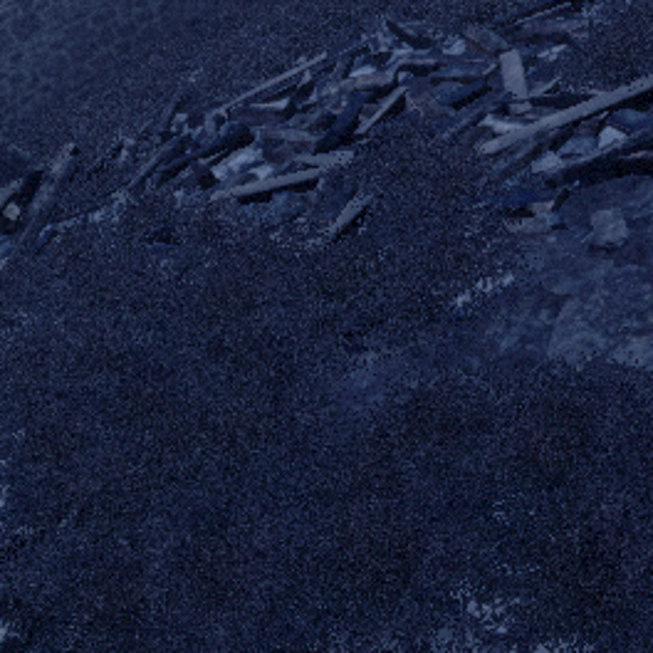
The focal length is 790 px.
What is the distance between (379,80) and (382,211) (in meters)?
2.66

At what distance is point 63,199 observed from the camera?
31.6 feet

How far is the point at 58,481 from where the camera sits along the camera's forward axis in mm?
5522

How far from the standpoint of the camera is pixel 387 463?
4.47 metres

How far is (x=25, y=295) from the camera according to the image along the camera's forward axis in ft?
27.0

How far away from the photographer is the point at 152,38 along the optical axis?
12774mm

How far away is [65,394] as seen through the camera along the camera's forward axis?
6.39m

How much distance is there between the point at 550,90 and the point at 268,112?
136 inches

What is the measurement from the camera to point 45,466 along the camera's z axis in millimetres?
5607

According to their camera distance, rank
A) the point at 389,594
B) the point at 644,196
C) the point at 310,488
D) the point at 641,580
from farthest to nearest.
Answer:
the point at 644,196, the point at 310,488, the point at 389,594, the point at 641,580

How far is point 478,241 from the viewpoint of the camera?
583cm

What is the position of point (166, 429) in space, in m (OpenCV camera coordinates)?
(-1.12, 0.73, 5.45)

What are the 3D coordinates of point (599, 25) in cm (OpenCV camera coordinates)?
(247, -270, 753)

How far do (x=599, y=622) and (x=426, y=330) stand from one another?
257 cm

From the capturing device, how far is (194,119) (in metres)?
10.3

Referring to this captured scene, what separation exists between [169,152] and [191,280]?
368cm

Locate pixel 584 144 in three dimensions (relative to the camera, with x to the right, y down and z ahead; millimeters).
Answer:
(2061, -1431, 6559)

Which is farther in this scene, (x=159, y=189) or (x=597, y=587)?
(x=159, y=189)

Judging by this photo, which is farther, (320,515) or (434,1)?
(434,1)

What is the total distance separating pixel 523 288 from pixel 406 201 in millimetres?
1261

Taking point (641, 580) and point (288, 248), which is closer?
point (641, 580)

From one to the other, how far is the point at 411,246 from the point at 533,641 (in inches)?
130

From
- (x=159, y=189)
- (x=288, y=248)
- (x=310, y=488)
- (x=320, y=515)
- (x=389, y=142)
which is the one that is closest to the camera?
(x=320, y=515)
